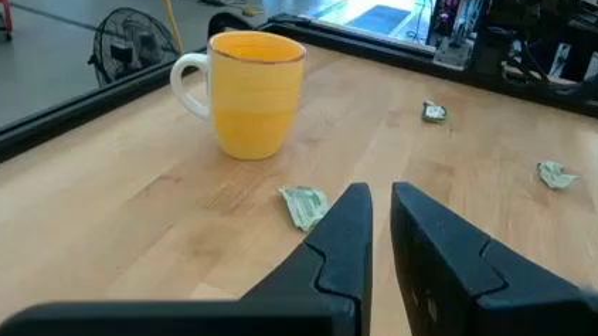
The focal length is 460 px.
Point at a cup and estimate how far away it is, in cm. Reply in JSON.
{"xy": [251, 63], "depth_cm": 37.6}
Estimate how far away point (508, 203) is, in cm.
43.5
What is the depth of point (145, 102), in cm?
50.4
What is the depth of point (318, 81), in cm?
64.5
